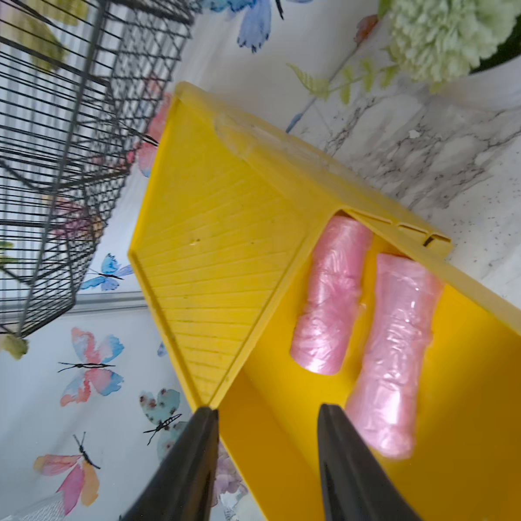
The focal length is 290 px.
The green plant: still ahead of the fingertips after they advance 8 centimetres in the direction they face? Answer yes or no.
=> yes
Looking at the image, is the green plant situated on the gripper's left or right?
=> right
From the gripper's perspective, how far above or below its aim is the green plant? Give it in cm. Just the number. Positive means up.
=> 11.7
